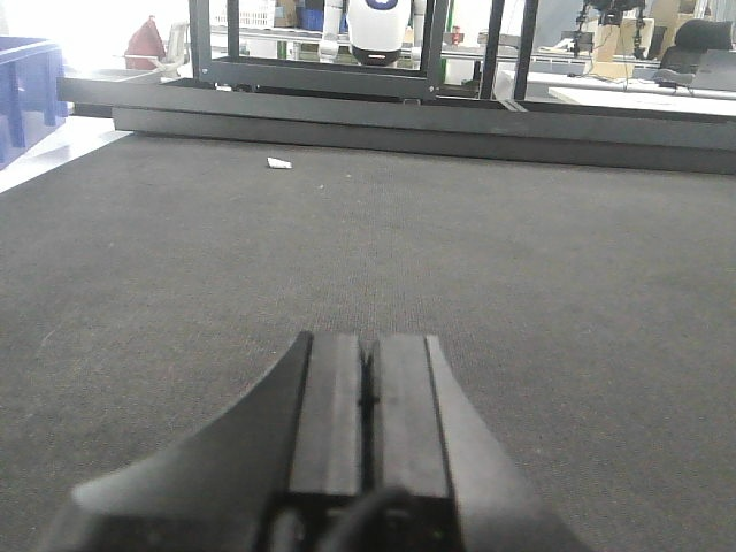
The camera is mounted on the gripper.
[request] Work out how far the point at (122, 454) is from the camera's viewpoint. I need it in inches. Answer in JSON.
[reply] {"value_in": 11.1}
[request] Estimate, in the real 3D scene, the distance from the point at (558, 240) to the point at (422, 257). I need it in inches. Answer in JSON.
[reply] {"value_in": 6.6}
[request] how far is it the point at (506, 286) to the point at (275, 407)
I need it in inches. Answer in JSON.
[reply] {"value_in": 17.2}
[request] So which is further, the point at (503, 193) or the point at (506, 286)? Answer in JSON.
[reply] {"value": "point at (503, 193)"}
